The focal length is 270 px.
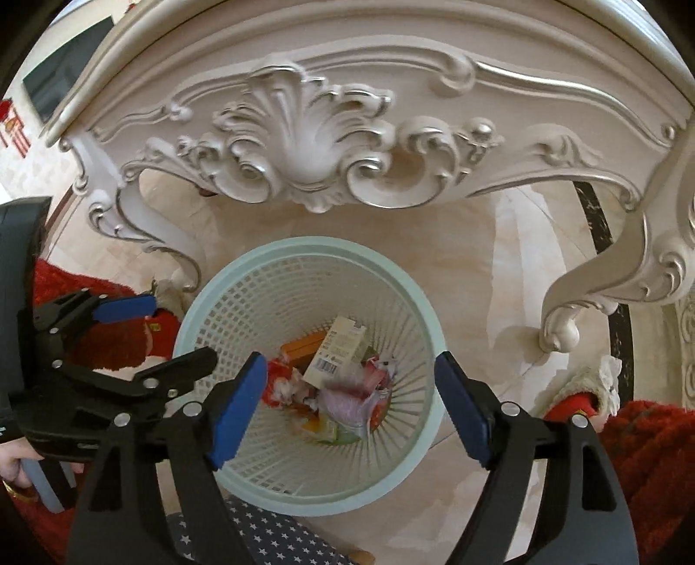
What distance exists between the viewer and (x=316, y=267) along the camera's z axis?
27.6 cm

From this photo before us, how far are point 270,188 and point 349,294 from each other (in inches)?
5.83

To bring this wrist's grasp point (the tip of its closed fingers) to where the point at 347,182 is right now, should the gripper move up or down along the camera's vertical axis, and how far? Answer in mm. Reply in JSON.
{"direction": "up", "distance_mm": 109}

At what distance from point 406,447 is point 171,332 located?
0.45 m

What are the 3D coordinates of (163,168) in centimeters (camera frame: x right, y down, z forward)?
(-20.3, -12.6, 21.4)

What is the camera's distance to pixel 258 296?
0.955ft

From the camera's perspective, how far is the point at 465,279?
46.5cm

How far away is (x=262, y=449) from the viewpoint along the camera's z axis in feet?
0.81

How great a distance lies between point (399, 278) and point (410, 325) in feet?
0.14

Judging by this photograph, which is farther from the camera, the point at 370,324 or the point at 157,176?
the point at 157,176

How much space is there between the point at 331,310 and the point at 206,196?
2.021ft

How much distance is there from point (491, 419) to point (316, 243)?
217mm

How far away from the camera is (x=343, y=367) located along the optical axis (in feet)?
1.04

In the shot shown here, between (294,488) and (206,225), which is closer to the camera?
(294,488)

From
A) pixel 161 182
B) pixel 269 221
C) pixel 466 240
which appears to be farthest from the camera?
pixel 161 182

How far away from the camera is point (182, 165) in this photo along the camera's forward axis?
20.2 cm

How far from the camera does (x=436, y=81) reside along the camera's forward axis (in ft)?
0.35

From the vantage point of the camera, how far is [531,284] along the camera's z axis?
0.44m

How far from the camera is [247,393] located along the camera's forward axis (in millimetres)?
91

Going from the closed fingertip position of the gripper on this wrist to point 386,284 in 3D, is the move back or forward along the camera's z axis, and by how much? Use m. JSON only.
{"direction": "forward", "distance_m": 0.111}

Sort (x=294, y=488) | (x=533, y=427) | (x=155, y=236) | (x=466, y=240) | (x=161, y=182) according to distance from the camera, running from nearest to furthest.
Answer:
1. (x=533, y=427)
2. (x=294, y=488)
3. (x=155, y=236)
4. (x=466, y=240)
5. (x=161, y=182)

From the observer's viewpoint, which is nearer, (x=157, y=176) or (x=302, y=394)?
(x=302, y=394)

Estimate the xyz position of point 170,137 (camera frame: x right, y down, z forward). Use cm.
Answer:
(-16.6, -13.5, 17.3)

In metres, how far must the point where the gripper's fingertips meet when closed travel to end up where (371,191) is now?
0.12

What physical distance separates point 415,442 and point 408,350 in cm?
10.3

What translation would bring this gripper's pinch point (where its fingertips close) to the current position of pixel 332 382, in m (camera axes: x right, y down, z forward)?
(-0.024, 0.082, 0.180)

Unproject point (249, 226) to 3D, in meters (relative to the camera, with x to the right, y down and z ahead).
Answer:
(-0.249, -0.142, 0.599)
